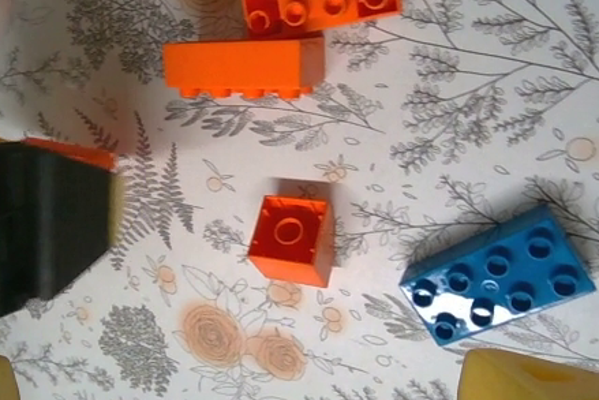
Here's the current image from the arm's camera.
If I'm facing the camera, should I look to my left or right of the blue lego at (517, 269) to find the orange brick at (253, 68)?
right

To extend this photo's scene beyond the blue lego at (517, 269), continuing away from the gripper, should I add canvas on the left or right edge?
right

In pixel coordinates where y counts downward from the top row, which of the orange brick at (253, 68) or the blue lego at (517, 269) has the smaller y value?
the orange brick

